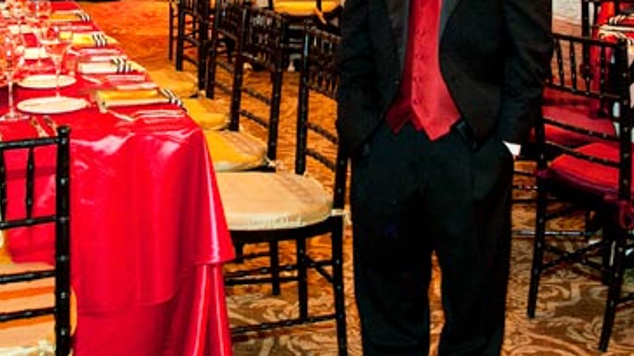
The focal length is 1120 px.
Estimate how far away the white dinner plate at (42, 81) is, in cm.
363.5
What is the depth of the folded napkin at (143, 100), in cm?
340.6
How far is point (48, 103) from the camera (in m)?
3.31
